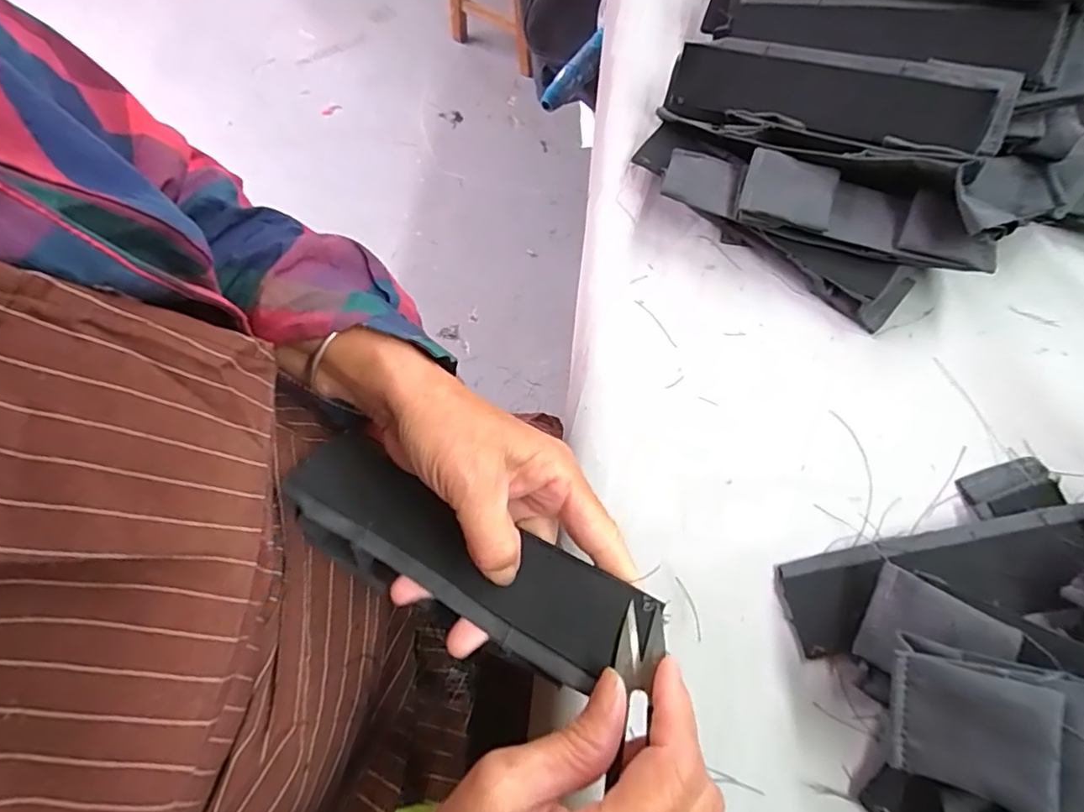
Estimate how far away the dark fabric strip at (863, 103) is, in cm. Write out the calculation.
Edges: (670, 76), (1011, 115)
Physical size ~ 21.5 cm
Size in the image = sqrt((1011 - 670)**2 + (115 - 76)**2) = 343 px
Focal length ~ 560 px
Depth = focal length * physical size / size in the image = 560 * 21.5 / 343 = 35.1 cm
